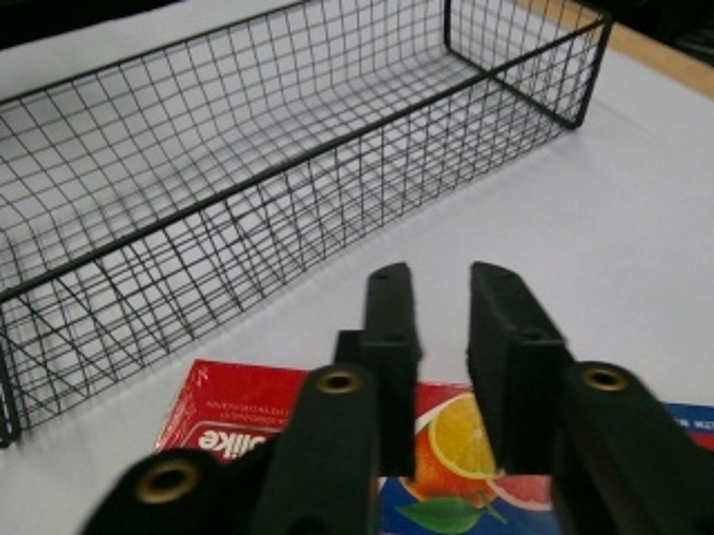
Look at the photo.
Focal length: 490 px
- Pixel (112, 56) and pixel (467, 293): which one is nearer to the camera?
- Pixel (467, 293)
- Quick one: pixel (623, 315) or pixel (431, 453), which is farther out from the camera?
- Pixel (623, 315)
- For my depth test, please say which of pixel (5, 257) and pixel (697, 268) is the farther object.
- Pixel (5, 257)
